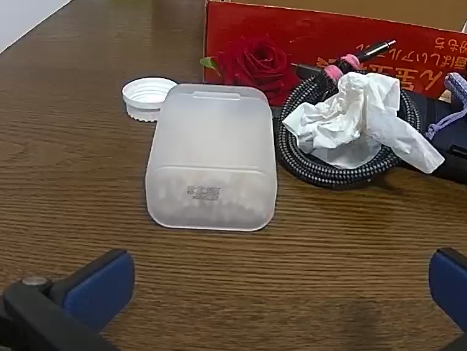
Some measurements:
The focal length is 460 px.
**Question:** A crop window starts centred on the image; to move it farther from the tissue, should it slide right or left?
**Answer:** Left.

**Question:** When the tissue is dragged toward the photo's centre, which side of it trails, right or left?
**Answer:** Right.

